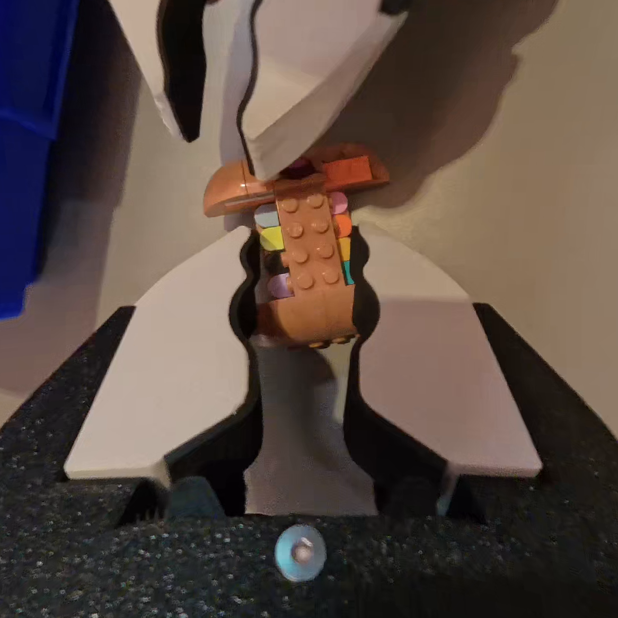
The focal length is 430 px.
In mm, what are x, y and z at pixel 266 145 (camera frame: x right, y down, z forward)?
(-10, -40, 99)

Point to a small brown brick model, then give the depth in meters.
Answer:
[311,248], 0.130 meters

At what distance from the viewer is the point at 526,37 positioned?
0.136m

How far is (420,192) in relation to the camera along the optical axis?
0.480ft

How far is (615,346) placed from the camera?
0.141 m

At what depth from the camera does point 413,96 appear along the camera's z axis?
14.4 centimetres

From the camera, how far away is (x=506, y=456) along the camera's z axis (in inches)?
2.64

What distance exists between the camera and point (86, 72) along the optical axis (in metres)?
0.162

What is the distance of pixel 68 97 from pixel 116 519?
17.1 centimetres

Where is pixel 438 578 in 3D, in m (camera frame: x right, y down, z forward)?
(0.014, 0.029, 0.051)

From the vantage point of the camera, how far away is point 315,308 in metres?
0.128

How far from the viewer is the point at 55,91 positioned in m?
0.132
